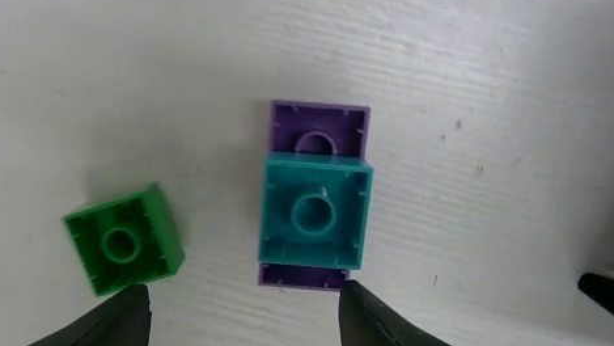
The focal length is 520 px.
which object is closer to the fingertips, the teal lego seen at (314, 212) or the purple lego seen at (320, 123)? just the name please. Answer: teal lego
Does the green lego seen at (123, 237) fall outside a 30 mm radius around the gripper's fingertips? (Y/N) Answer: Y.
